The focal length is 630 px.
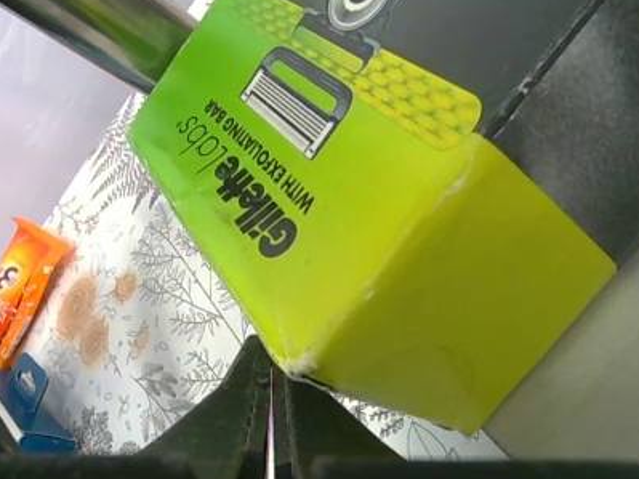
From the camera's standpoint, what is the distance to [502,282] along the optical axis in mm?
111

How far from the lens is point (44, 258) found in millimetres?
429

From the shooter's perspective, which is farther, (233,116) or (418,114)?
(233,116)

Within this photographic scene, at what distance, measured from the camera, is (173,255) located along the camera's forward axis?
34.2 cm

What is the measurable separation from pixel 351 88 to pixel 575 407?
99 millimetres

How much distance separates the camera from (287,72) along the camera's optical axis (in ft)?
0.408

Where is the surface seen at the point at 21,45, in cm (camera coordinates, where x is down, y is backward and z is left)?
(-13.8, -43.9, 21.2)

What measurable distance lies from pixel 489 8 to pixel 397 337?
0.172 feet

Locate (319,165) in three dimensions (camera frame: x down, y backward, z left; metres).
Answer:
(-0.013, -0.109, 0.000)

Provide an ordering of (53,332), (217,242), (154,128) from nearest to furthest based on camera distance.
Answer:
1. (217,242)
2. (154,128)
3. (53,332)

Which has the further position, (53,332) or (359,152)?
(53,332)

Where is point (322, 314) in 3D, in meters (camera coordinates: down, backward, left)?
(0.012, -0.096, 0.000)

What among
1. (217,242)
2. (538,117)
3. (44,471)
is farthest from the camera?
(217,242)

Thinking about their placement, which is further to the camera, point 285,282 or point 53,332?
point 53,332

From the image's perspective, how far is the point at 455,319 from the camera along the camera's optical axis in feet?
0.360

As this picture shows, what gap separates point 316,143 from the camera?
4.39 inches

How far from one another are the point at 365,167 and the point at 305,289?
0.022 metres

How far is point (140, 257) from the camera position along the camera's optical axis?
1.201 feet

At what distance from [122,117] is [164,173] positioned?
34.2 cm

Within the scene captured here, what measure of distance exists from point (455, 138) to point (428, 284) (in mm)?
23

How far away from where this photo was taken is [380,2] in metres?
0.114

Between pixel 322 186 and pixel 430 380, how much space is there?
4.2 cm

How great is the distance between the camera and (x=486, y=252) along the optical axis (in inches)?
4.05
